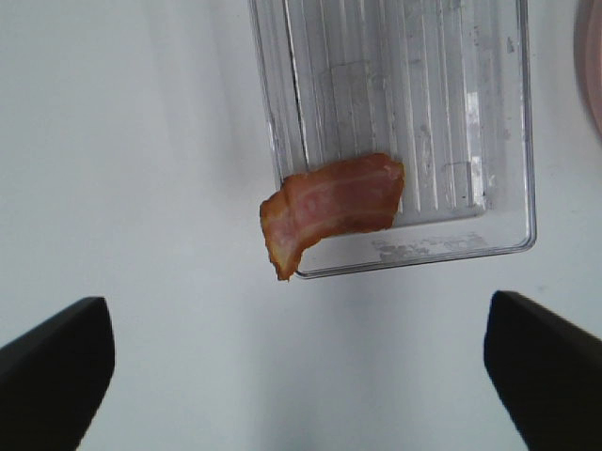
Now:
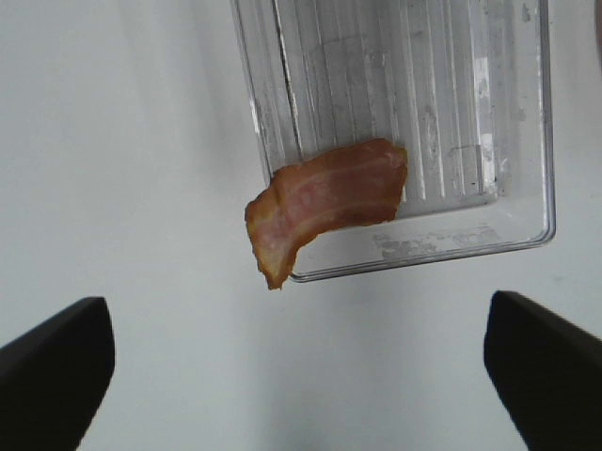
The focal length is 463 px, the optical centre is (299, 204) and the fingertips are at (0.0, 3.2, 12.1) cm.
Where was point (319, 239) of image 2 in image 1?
[322, 243]
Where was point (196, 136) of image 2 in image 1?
[213, 145]
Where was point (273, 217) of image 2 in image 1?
[283, 217]
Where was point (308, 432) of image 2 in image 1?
[303, 433]
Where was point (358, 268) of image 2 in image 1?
[358, 267]
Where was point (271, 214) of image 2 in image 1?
[281, 214]
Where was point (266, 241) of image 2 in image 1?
[277, 236]
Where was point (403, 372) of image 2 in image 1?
[397, 372]
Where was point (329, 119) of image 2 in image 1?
[334, 135]
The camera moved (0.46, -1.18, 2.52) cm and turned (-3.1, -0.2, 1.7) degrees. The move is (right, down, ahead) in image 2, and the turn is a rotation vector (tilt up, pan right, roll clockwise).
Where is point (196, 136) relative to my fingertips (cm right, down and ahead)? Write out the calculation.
Same point in image 1: (213, 145)
Lens distortion: small
Without the rotation = (213, 145) rotated by (3.1, 0.2, -1.7) degrees = (212, 122)
Shift in x = 212 − 196 = 16 px
Pixels from centre = 212 − 299 = -87 px
Depth = (focal length × move right − pixels from centre × move ahead) / shift = (463 × 0.46 − (-87) × 2.52) / 16 = (212.98 − (-219.24)) / 16 = 432.22 / 16 = 27.0 cm
Right of the camera = (x − centre x) × depth / focal length = (196 − 299) × 27.0 / 463 = -6.0 cm
Down from the camera = (y − centre y) × depth / focal length = (136 − 204) × 27.0 / 463 = -4.0 cm
Offset = (right, down, depth) − fingertips = (-6.0, -4.0, 27.0) − (0.0, 3.2, 12.1) = (-6.0, -7.2, 14.9) cm
Between the fingers? no
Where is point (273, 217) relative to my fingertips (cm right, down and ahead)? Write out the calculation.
Same point in image 1: (283, 217)
Lens distortion: small
Without the rotation = (283, 217) rotated by (3.1, 0.2, -1.7) degrees = (285, 192)
Shift in y = 192 − 217 = -25 px
Pixels from centre = 192 − 204 = -12 px
Depth = (focal length × move down − pixels from centre × move ahead) / shift = (463 × (-1.18) − (-12) × 2.52) / (-25) = (-546.34 − (-30.24)) / (-25) = -516.1 / (-25) = 20.6 cm
Right of the camera = (x − centre x) × depth / focal length = (273 − 299) × 20.6 / 463 = -1.2 cm
Down from the camera = (y − centre y) × depth / focal length = (217 − 204) × 20.6 / 463 = 0.6 cm
Offset = (right, down, depth) − fingertips = (-1.2, 0.6, 20.6) − (0.0, 3.2, 12.1) = (-1.2, -2.6, 8.5) cm
Between the fingers? no
